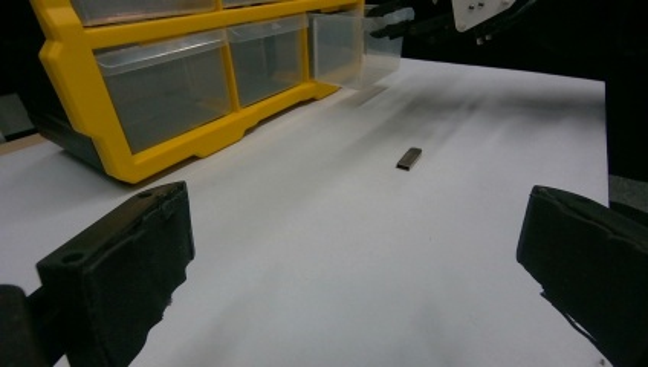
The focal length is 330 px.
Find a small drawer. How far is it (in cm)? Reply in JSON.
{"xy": [162, 75], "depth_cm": 27.0}
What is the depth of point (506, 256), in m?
0.202
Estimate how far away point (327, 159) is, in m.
0.308
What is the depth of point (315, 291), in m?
0.183
